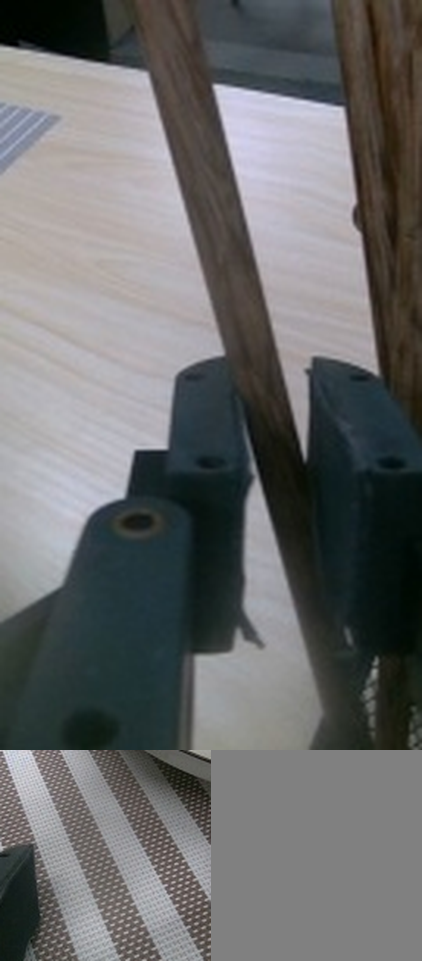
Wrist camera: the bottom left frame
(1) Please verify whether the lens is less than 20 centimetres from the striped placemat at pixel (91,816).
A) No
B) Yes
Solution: B
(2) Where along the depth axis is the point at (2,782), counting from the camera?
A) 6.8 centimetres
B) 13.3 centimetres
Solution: B
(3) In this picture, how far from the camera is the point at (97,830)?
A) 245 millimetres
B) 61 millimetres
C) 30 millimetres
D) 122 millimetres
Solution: D
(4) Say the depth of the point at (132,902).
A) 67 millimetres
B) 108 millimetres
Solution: B
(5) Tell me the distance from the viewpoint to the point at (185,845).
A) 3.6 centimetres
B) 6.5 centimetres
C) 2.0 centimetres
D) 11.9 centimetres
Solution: D
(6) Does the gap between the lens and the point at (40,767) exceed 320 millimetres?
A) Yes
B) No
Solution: B
